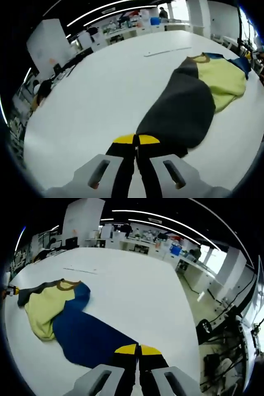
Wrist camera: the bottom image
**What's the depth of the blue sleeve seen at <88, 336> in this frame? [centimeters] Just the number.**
16.7

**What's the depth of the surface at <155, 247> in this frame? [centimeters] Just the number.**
179.0

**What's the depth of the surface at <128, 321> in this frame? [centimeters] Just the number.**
23.2

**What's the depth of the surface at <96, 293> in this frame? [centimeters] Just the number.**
27.9

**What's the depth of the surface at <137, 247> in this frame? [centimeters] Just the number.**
409.3

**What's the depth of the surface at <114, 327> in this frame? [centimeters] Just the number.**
21.1

